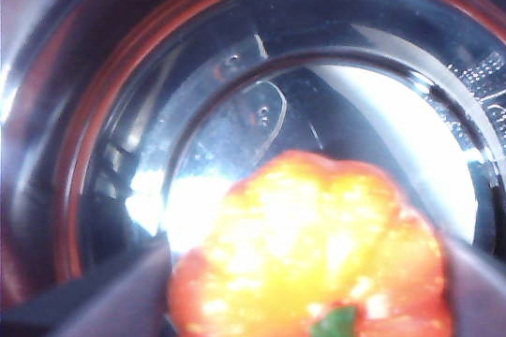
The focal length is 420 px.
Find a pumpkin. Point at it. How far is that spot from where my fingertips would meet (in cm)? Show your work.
Where the fingertips would meet: pixel (306, 239), depth ≈ 13.4 cm
Pumpkin: pixel (309, 282), depth ≈ 9.4 cm
Forward = object depth − fingertip depth = 9.4 − 13.4 = -4.0 cm
Right of the fingertips ≈ 0.1 cm
Down from the fingertips ≈ 0.2 cm
Total distance = √(forward² + right² + down²) = √((-4.0)² + 0.1² + 0.2²) = 4.0 cm
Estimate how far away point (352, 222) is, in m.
0.099
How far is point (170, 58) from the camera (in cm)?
14.9
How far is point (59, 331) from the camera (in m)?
0.057
